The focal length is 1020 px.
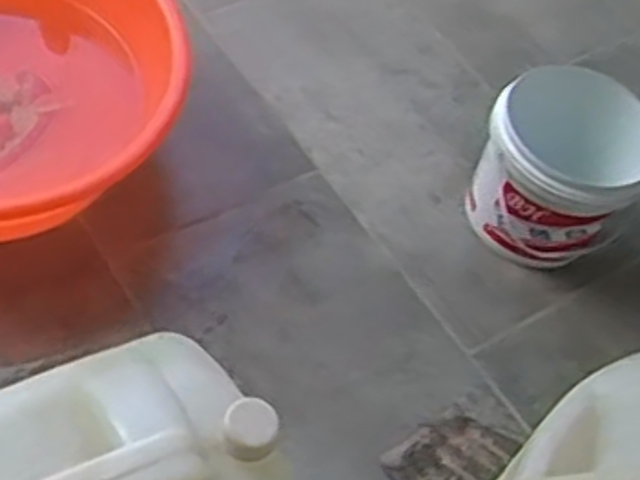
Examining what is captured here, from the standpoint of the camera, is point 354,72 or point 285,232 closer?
point 285,232

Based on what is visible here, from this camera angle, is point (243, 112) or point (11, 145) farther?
point (243, 112)

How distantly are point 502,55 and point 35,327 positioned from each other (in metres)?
0.781

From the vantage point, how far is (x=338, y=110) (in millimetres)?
1401

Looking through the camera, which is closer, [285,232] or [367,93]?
[285,232]

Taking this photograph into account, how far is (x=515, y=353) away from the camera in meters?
1.219

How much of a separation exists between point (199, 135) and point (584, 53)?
59.7cm

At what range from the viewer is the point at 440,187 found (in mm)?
1332

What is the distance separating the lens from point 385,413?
3.706ft

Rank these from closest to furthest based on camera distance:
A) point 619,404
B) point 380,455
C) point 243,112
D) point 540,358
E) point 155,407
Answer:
point 155,407
point 619,404
point 380,455
point 540,358
point 243,112

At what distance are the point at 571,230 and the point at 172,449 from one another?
773 millimetres

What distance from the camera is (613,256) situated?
1.315 m

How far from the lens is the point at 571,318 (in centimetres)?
124.5

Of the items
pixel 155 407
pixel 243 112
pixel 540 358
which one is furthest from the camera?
pixel 243 112

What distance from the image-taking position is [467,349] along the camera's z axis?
1.206 metres

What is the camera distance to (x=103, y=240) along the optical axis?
1224mm

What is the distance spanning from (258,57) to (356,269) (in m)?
0.415

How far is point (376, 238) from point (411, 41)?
36.9cm

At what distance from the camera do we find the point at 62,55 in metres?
1.267

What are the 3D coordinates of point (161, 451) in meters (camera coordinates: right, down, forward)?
(-0.085, 0.113, 0.544)

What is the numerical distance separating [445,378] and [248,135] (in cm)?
42.2

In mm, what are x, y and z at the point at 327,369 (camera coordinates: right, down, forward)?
(8, 146, 1159)

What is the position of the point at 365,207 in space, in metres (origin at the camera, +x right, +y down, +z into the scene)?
(0.058, -0.042, 1.322)
